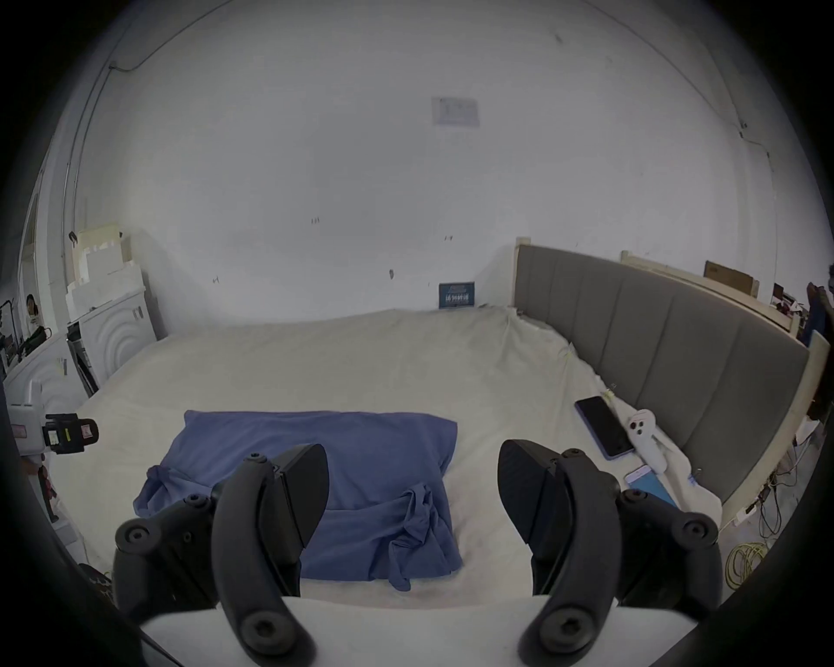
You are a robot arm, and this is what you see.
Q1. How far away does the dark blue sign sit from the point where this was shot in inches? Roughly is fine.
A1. 47 inches

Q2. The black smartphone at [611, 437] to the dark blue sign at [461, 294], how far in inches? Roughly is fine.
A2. 37 inches

